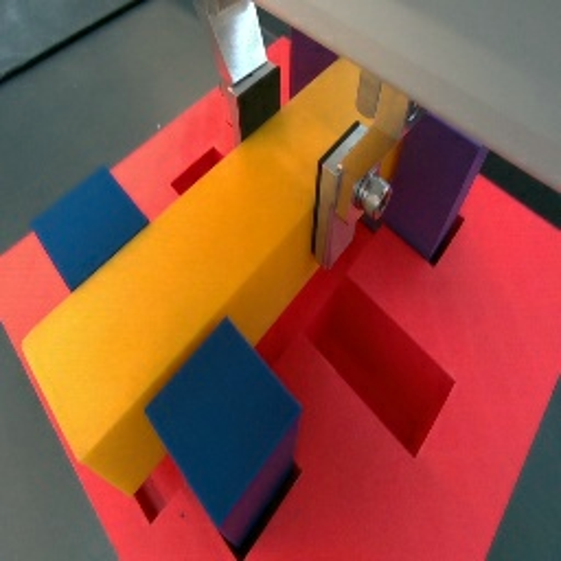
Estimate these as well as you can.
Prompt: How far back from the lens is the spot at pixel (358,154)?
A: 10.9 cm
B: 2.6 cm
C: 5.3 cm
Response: A

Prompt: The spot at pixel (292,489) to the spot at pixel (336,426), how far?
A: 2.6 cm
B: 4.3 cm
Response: A

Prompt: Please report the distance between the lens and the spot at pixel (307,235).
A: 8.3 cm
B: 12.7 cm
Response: B

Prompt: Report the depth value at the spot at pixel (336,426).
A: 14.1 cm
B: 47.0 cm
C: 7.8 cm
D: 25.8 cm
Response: A

